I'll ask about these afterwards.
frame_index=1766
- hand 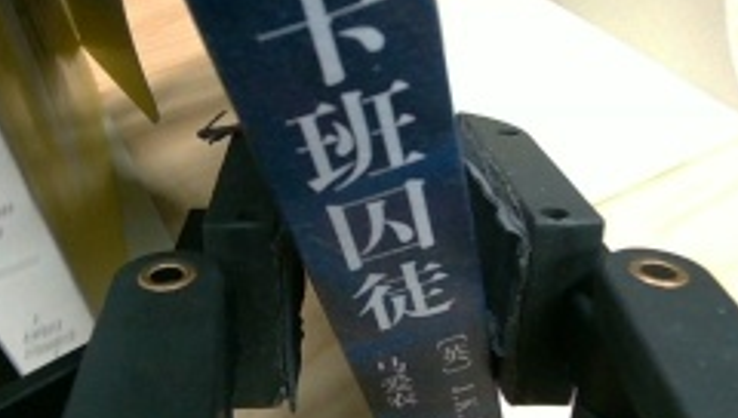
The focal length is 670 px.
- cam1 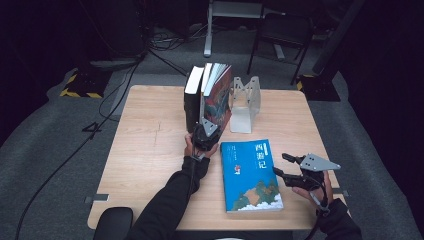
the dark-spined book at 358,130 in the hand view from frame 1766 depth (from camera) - 5.9 cm
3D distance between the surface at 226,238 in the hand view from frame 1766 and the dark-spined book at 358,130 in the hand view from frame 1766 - 2.5 cm
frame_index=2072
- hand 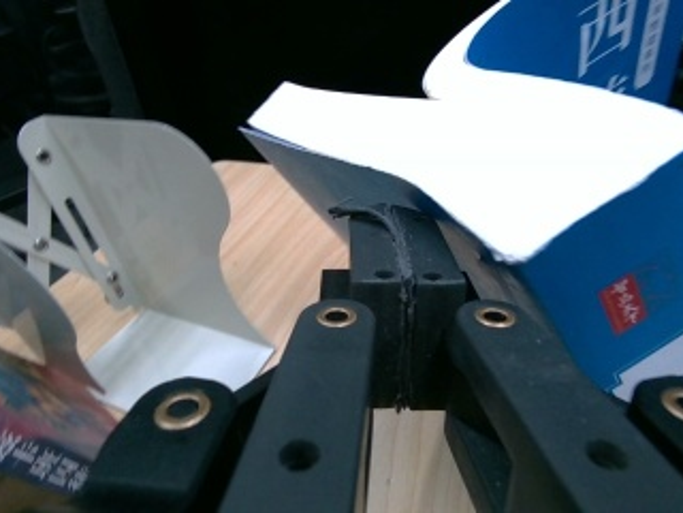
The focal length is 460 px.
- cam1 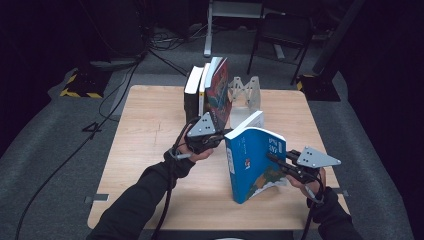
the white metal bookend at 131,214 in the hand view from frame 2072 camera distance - 32.5 cm
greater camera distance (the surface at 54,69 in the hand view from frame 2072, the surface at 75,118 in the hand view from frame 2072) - the surface at 54,69 in the hand view from frame 2072
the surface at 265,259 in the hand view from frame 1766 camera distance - 7.8 cm
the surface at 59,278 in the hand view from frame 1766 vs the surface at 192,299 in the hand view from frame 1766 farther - the surface at 59,278 in the hand view from frame 1766
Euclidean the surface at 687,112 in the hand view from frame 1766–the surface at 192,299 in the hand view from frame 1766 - 19.4 cm
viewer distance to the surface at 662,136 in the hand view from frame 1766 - 20.9 cm
